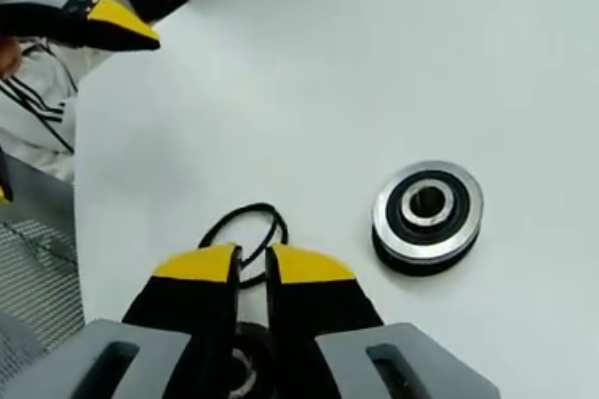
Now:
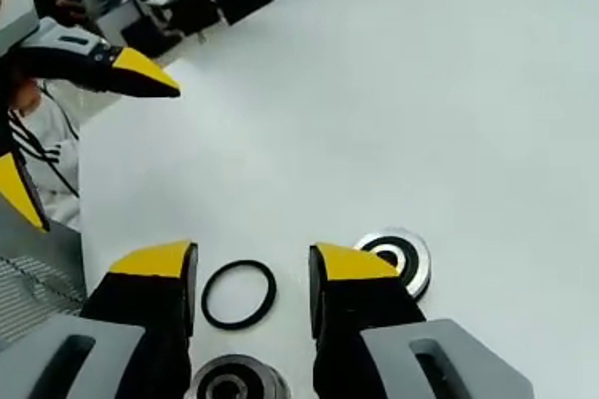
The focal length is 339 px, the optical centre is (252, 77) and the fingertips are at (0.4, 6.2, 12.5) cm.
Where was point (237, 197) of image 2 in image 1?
[241, 143]
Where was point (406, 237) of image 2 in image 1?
[454, 173]
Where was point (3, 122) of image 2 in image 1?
out of view
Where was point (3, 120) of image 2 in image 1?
out of view
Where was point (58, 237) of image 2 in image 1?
[55, 200]
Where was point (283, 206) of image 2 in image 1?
[294, 150]
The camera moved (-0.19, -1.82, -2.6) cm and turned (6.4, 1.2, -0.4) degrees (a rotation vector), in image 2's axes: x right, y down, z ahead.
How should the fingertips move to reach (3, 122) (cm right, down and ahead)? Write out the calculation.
Same point in image 1: out of view, so can't triangulate
Depth ≈ 17.3 cm
Right of the camera ≈ -15.9 cm
Down from the camera ≈ 2.9 cm
Offset = (right, down, depth) − fingertips = (-15.9, 2.9, 17.3) − (0.4, 6.2, 12.5) = (-16.3, -3.3, 4.8) cm
Would closing now pinch that exact spot? no
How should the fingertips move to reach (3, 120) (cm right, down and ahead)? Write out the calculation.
Same point in image 1: out of view, so can't triangulate
Depth ≈ 17.5 cm
Right of the camera ≈ -16.1 cm
Down from the camera ≈ 2.8 cm
Offset = (right, down, depth) − fingertips = (-16.1, 2.8, 17.5) − (0.4, 6.2, 12.5) = (-16.5, -3.4, 5.0) cm
Would closing now pinch that exact spot? no
